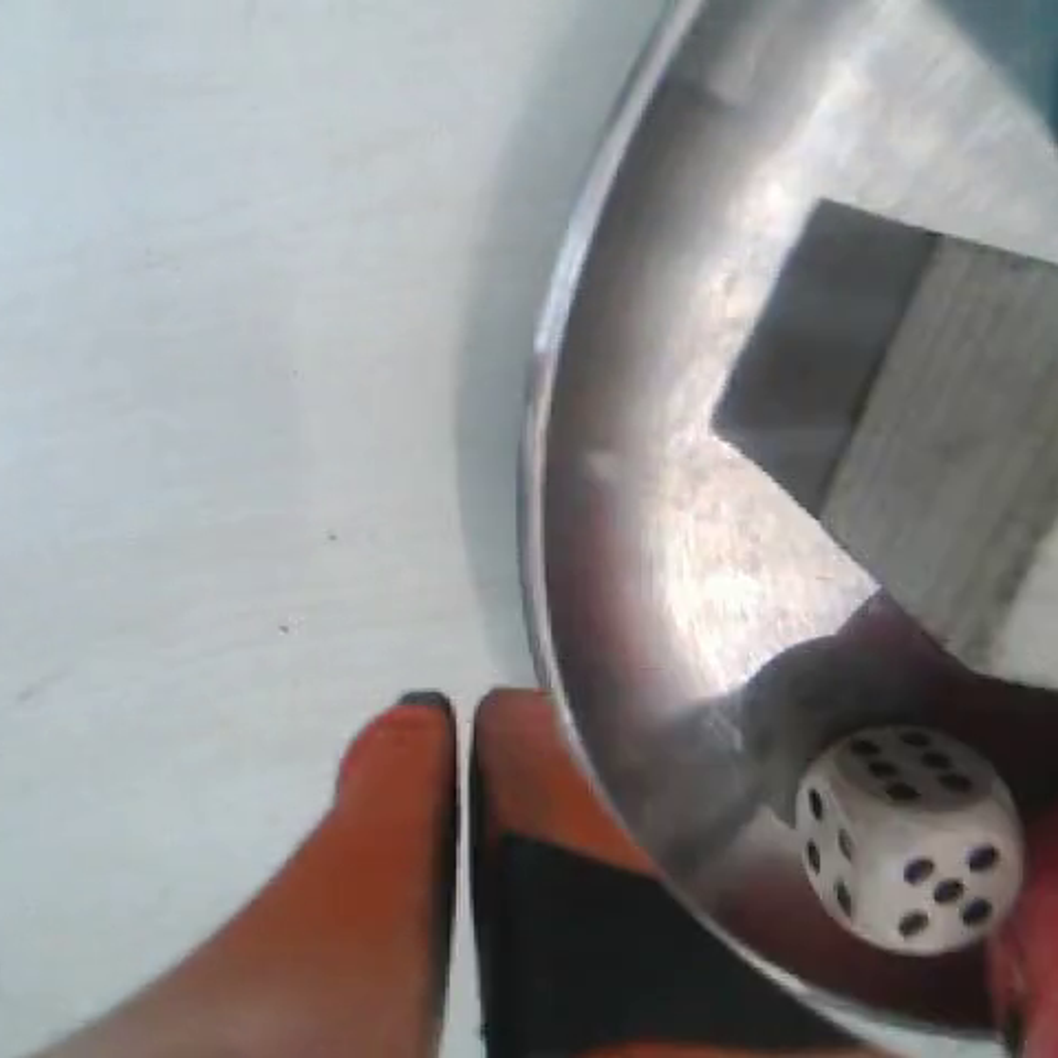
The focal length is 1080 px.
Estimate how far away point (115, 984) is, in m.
0.193
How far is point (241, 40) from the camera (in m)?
0.135
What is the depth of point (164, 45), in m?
0.134
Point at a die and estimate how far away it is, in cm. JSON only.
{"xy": [904, 834], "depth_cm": 17.4}
